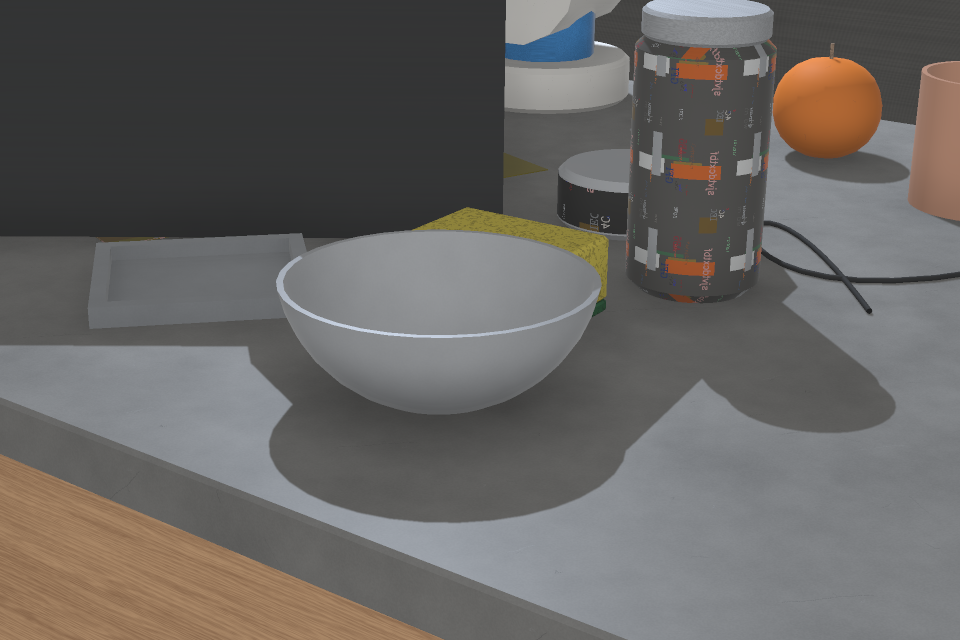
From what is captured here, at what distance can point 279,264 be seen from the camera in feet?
2.827

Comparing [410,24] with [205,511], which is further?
[410,24]

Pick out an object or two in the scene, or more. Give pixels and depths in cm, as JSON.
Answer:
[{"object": "jar", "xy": [699, 148], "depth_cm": 78.4}, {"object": "bowl", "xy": [438, 302], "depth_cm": 75.7}]

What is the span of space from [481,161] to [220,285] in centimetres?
17.0

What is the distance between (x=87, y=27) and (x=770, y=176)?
17.87 inches

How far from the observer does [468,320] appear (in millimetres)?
753

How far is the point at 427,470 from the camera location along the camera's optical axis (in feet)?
2.078

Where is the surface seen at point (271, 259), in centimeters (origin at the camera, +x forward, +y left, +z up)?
(86.9, 11.5, 3.3)

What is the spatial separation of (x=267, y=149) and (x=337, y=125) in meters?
0.043

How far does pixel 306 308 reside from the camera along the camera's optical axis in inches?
28.12

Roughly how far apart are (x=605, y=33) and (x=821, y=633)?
1099mm

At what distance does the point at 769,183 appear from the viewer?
103.4 centimetres

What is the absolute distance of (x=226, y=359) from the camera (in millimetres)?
741

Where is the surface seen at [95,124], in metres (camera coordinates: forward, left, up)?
(0.888, 0.217, 0.111)

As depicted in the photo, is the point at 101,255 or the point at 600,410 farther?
the point at 101,255

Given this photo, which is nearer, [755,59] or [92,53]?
[755,59]

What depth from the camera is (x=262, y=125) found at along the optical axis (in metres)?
0.890

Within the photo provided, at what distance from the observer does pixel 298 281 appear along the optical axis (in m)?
0.714
